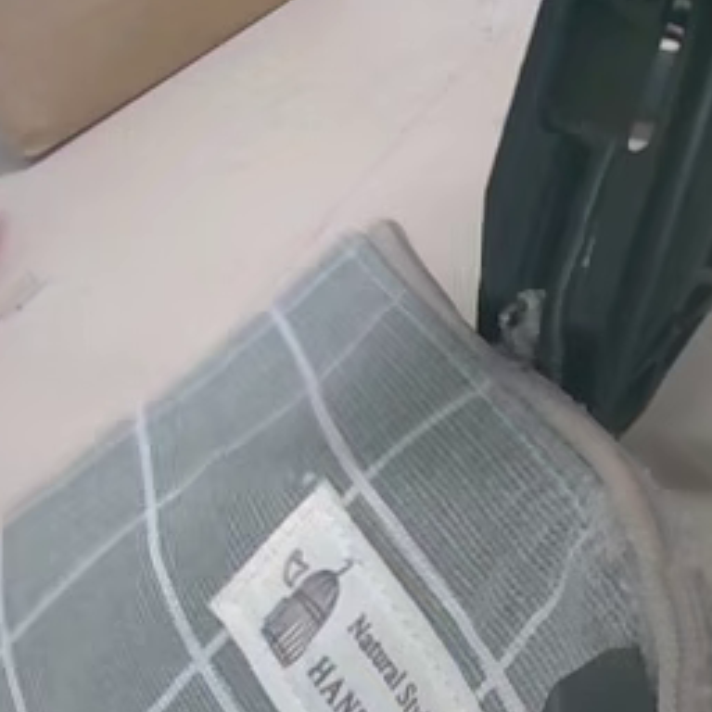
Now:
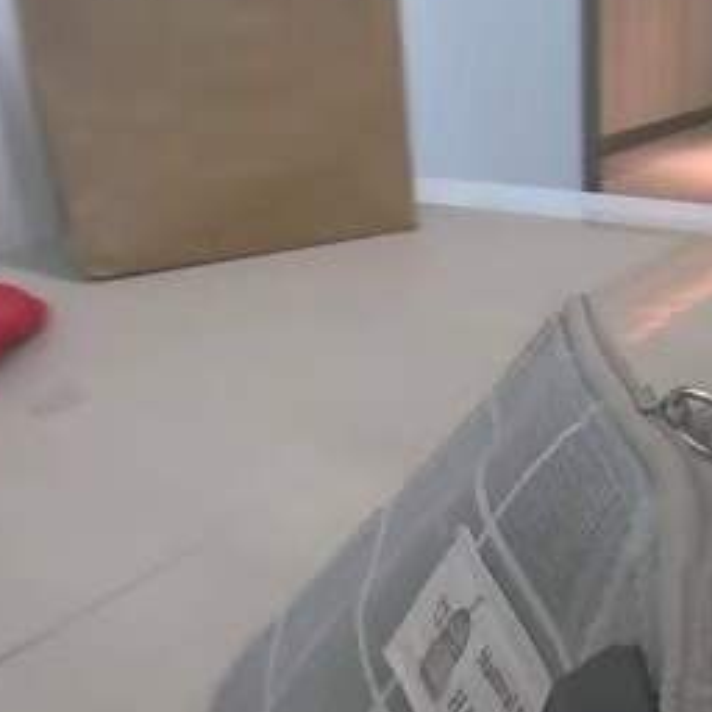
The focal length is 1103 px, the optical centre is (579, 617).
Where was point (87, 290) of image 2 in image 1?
[28, 174]
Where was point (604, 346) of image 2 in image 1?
moved
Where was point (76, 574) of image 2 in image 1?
[62, 464]
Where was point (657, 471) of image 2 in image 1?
moved
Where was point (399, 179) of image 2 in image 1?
out of view
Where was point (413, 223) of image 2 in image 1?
out of view
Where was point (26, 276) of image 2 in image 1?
out of view
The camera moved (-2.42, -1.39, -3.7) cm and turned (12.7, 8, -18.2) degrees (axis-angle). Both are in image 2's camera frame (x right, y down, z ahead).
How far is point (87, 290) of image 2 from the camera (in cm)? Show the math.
In image 1: (28, 174)
Lens distortion: small
With the camera's turn undone = (28, 174) rotated by (-12.7, -8, 18.2) degrees = (9, 246)
Shift in x = 9 - 87 = -78 px
Pixels from centre = 9 - 579 = -570 px
Depth = (focal length * move right - pixels from centre * move ahead) / shift = (1103 * (-2.42) - (-570) * (-3.7)) / (-78) = (-2669.26 - 2109) / (-78) = -4778.26 / (-78) = 61.3 cm
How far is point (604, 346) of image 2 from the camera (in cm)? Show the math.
In image 1: it moved, so can't triangulate
Estimated depth ~ 15.5 cm
